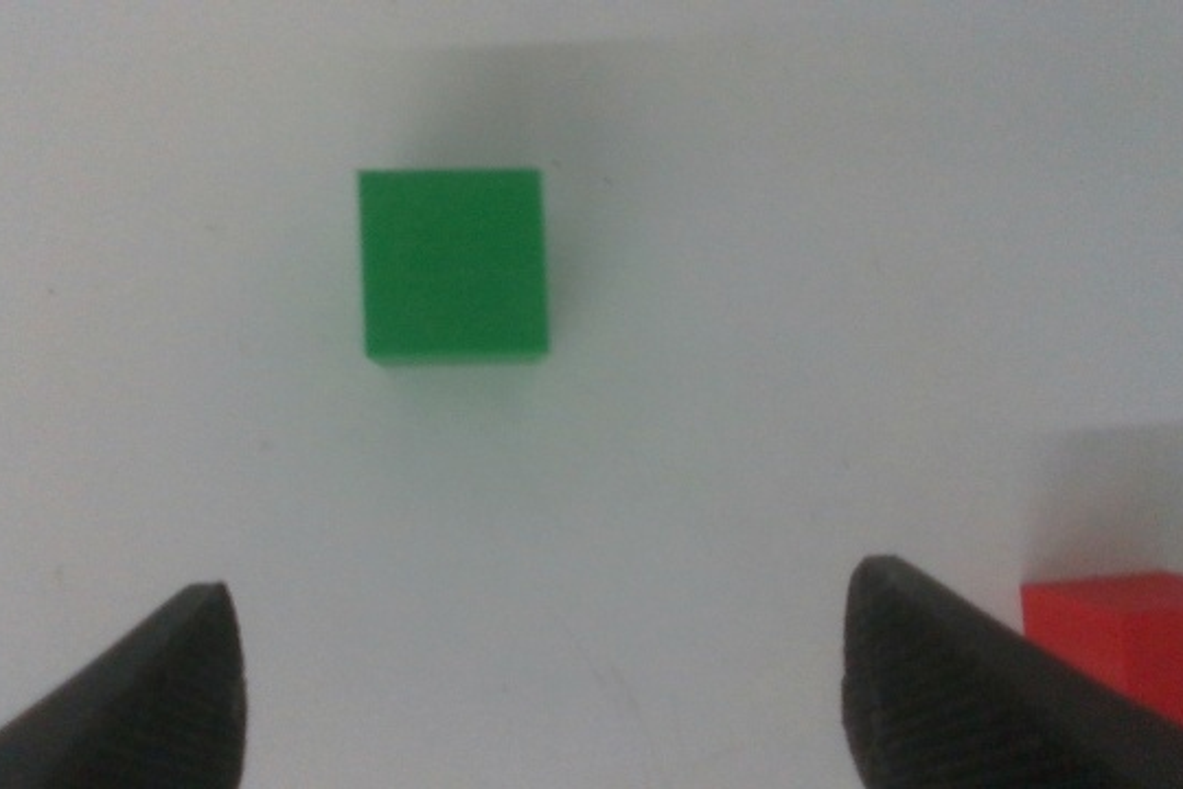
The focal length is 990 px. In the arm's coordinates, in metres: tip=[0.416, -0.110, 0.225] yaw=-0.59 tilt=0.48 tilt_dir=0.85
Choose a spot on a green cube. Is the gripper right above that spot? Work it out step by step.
Green cube: pixel (454, 220)
Spot straight below the gripper: (503, 549)
Gap right in the image: about -0.011 m
Gap up in the image: about 0.090 m
Image right, in the arm's axes = (cos(yaw), sin(yaw)) = (cos(-0.59), sin(-0.59)) = (0.831, -0.556)
Image up, in the arm's axes = (-sin(yaw), cos(yaw)) = (0.556, 0.831)
Move = gap right * image right + gap up * image up = -0.011 * (0.831, -0.556) + 0.090 * (0.556, 0.831) = (0.041, 0.081) m
Goal = tip + move = (0.416, -0.110) + (0.041, 0.081) = (0.457, -0.029) m
Distance to move = sqrt(0.041^2 + 0.081^2) = 0.091 m
Lined up (within 0.02 m)? 0.091 >= 0.02, so no
